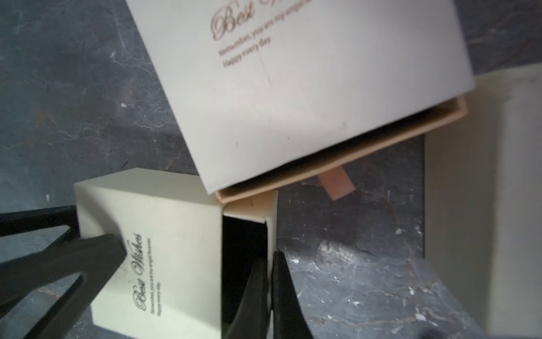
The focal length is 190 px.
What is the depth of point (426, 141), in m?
0.087
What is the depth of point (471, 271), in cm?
6.6
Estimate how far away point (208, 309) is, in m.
0.090
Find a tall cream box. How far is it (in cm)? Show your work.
Position in the image: (283, 76)
Edge pixels: (169, 103), (457, 17)
Apparent span = sqrt((457 - 169)^2 + (103 - 17)^2) = 301 px
Actual span: about 9.5 cm
Distance from the camera = focal length * actual span / apparent span = 190 * 9.5 / 301 = 6.0 cm
